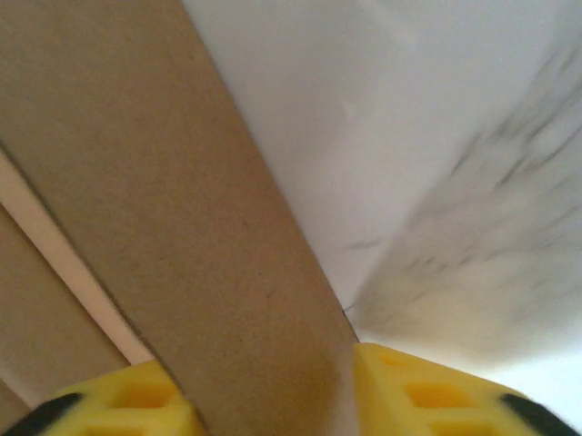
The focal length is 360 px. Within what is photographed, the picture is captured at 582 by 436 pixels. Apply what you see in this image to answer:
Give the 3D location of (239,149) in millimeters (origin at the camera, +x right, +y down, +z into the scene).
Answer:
(-11, -16, 79)

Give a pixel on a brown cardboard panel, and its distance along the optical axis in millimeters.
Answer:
[182,182], 63 millimeters

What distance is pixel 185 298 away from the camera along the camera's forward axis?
0.061 m

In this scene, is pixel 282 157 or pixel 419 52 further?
pixel 282 157

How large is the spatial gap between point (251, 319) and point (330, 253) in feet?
0.101

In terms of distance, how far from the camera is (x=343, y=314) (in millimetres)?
101

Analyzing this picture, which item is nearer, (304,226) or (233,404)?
(233,404)

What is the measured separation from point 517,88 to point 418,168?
2.1cm

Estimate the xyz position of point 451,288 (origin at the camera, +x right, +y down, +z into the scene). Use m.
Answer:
(0.037, 0.015, 0.081)

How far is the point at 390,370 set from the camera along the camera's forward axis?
73 millimetres

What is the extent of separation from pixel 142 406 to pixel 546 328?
8.6 centimetres

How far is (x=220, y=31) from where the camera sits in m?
0.076

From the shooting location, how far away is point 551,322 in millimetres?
74

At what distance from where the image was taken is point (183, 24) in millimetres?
70

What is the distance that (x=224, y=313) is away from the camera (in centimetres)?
6.7

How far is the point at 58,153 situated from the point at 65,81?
0.010 meters

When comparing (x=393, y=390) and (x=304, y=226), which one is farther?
(x=304, y=226)

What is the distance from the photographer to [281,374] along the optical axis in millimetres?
75
